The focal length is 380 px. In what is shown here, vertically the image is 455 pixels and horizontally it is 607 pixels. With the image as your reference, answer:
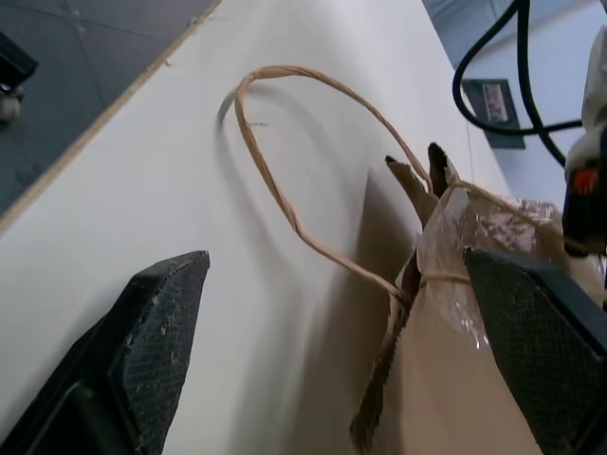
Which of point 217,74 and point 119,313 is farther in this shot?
point 217,74

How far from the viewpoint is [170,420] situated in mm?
75

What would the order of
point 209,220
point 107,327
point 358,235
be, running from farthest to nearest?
point 358,235, point 209,220, point 107,327

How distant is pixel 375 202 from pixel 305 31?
0.116m

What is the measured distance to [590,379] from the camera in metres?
0.062

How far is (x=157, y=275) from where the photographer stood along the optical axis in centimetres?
7.5

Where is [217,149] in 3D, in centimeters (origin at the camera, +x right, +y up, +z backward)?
(-3.1, 3.0, -14.4)

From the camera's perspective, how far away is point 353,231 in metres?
0.207

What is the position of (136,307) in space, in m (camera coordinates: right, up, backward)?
(-0.029, -0.014, -0.067)

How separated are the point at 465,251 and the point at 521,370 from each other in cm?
3.8

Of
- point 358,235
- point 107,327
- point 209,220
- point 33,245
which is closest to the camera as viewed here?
point 107,327

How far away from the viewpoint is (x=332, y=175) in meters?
0.206

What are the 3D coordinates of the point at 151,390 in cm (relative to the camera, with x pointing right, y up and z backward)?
(-2.7, -2.9, -6.7)

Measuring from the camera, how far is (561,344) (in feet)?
0.214

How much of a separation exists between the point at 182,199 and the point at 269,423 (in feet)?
0.262

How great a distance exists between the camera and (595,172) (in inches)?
6.46

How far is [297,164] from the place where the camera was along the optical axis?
0.593 feet

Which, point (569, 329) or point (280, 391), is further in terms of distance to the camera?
point (280, 391)

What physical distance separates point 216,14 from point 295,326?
142mm

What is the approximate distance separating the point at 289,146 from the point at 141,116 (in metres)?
0.075

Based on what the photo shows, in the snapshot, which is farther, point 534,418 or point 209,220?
point 209,220

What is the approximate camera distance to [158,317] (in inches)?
2.74

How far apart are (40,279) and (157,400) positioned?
0.044 meters
